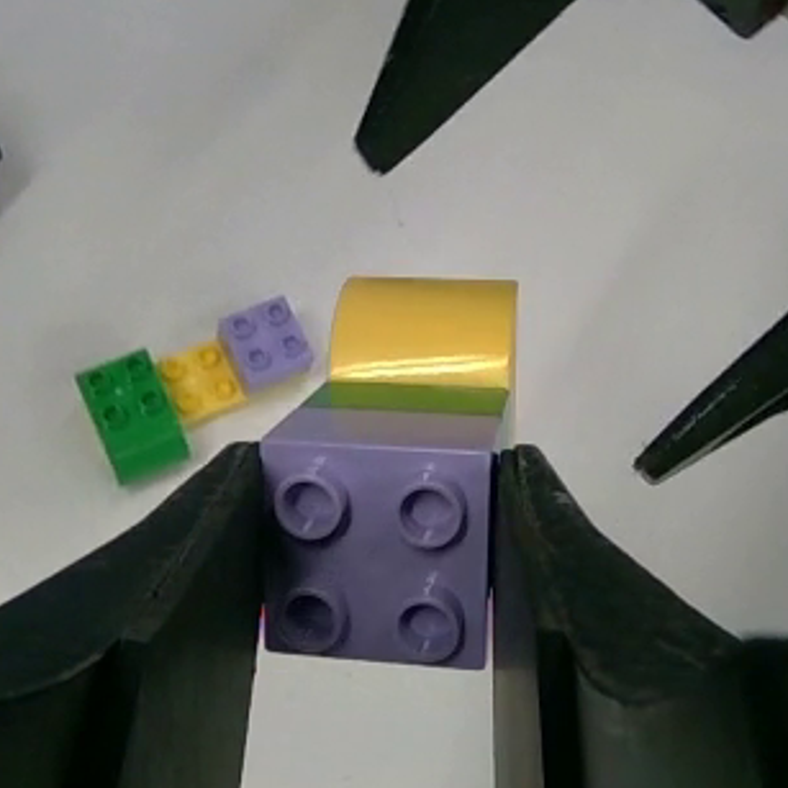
Of the left or right border of the picture, which does the dark green lego at (x=142, y=432) sit nearer to?
=> Left
Suppose this photo were printed on window glass so it reads correctly from indoors. Seen from outdoors, is the lilac brick at (x=381, y=494) to the right or left of the yellow brick at (x=198, y=378)?
=> Left
Suppose someone exchanges the positions of the lilac brick at (x=381, y=494) and the dark green lego at (x=142, y=432); where would the dark green lego at (x=142, y=432) sit relative to the lilac brick at (x=381, y=494) in the photo, left or right?
=> Right
Would an on-camera flash light the lilac brick at (x=381, y=494) more strongly than the yellow brick at (x=198, y=378)?
=> Yes
After spinning the image half a turn, is the yellow brick at (x=198, y=378) on the left-hand side?
=> No
